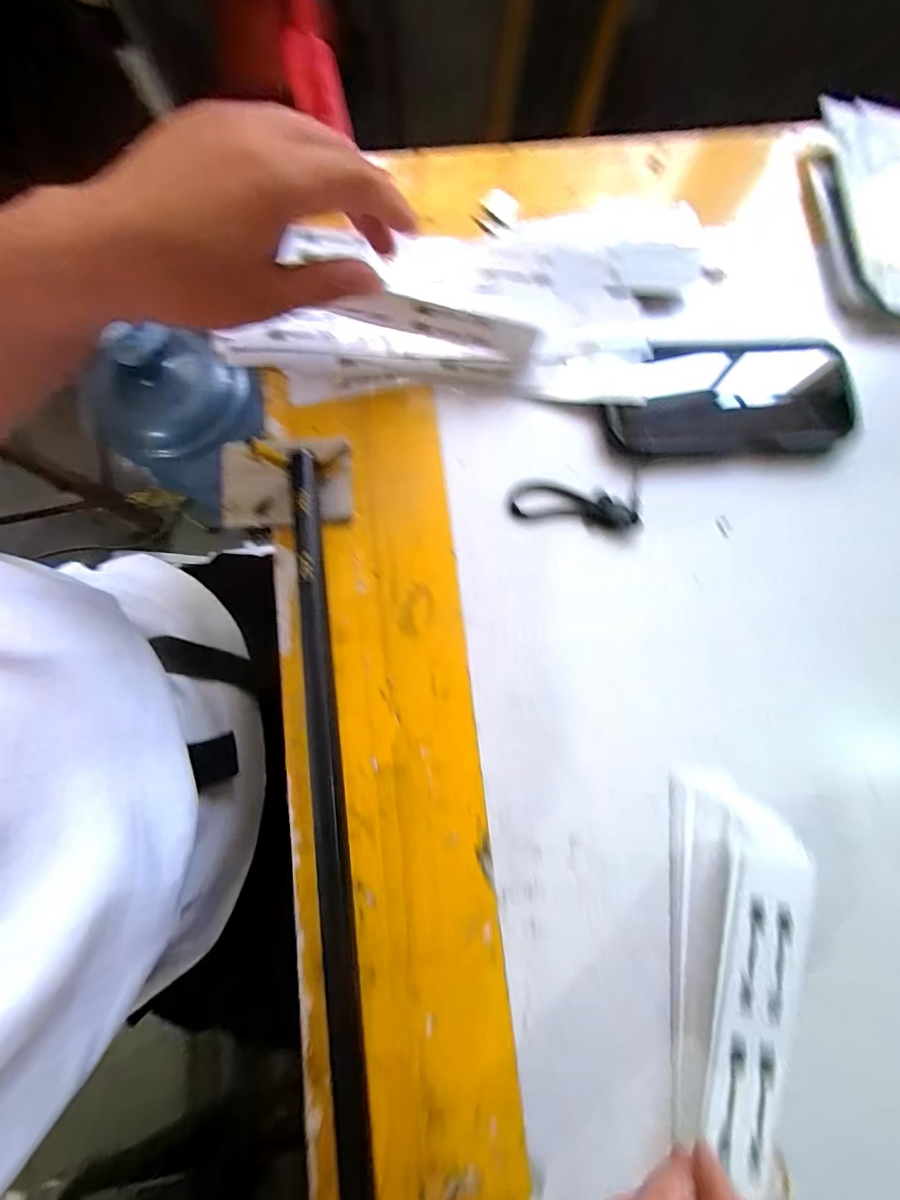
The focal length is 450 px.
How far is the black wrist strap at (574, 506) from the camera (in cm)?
29.5
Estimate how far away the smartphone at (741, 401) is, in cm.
29.8
